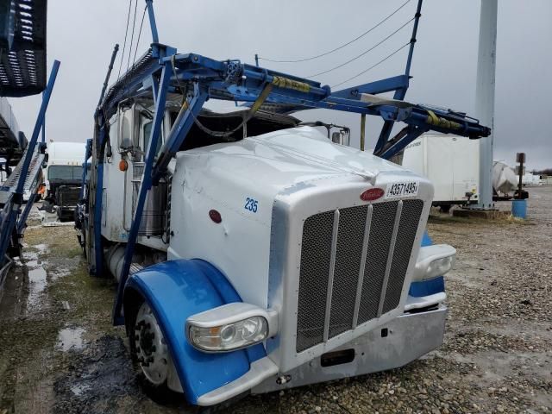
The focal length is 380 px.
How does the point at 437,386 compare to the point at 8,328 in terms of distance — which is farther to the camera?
the point at 8,328

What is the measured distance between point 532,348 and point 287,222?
135 inches

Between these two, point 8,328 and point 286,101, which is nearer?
point 286,101

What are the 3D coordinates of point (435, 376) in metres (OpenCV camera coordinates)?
(1.40, 1.48, 3.34)

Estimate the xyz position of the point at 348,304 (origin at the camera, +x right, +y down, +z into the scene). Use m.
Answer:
(0.49, 0.66, 2.58)

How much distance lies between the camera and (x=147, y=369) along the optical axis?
9.07ft

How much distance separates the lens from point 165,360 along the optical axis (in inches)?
102

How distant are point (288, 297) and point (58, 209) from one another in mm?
13294

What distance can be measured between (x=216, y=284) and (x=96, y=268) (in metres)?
3.55

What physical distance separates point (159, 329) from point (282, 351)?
2.98 feet

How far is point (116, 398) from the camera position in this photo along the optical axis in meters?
2.92

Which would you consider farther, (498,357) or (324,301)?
(498,357)

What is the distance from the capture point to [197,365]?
2.17 meters

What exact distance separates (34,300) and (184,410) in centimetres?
369

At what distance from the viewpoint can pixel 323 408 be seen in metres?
2.82

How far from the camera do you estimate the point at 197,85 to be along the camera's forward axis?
2.81 meters

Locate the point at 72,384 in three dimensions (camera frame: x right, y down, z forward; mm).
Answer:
(-1682, 1461, 3150)

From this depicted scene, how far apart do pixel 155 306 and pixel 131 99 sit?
2356 millimetres

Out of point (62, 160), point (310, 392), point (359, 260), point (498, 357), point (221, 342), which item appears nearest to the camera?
point (221, 342)

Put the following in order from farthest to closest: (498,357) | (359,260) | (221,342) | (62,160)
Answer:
(62,160) → (498,357) → (359,260) → (221,342)

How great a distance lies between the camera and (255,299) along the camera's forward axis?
242 centimetres

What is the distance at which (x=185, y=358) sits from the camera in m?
2.17

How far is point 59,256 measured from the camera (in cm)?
824
